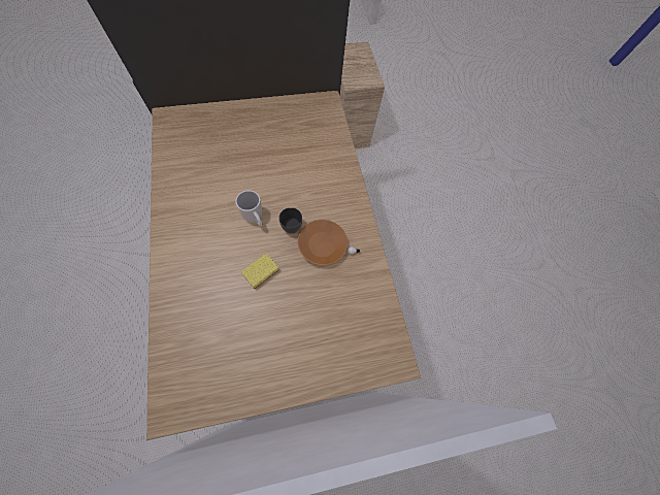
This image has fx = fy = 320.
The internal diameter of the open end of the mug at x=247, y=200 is 2.7in.
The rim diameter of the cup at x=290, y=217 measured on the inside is 2.8in.
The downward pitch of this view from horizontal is 66°.
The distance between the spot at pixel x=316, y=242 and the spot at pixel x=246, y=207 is 10.5in.
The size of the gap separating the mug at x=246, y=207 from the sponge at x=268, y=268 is 3.6in.
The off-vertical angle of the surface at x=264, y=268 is 89°.
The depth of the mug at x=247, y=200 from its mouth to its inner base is 3.3in.
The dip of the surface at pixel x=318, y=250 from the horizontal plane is 2°.
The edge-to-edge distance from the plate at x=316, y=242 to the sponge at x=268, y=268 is 3.2in.
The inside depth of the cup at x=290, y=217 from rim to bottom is 2.1in.
